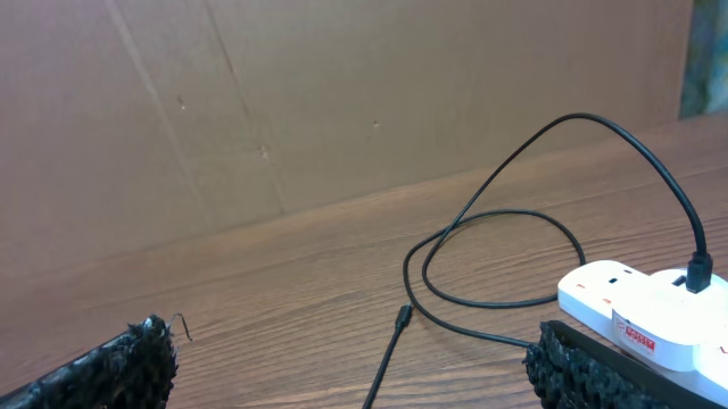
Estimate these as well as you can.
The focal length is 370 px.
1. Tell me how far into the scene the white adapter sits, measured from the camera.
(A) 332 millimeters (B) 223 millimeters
B
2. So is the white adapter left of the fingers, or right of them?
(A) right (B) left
A
